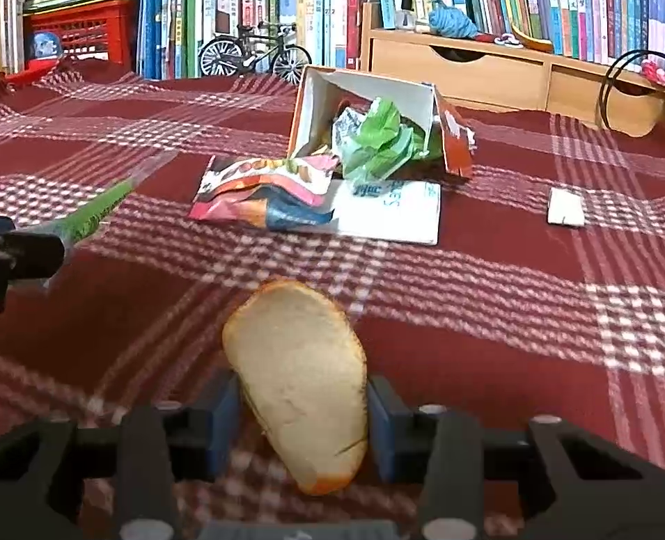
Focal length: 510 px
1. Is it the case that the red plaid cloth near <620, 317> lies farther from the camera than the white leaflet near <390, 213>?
no
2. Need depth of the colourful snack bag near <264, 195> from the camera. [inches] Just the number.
11.6
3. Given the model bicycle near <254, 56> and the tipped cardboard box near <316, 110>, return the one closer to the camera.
tipped cardboard box
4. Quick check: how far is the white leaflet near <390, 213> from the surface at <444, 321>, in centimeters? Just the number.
9.4
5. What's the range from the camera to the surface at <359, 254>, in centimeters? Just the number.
28.9
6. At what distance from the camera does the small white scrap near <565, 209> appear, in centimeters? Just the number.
33.6
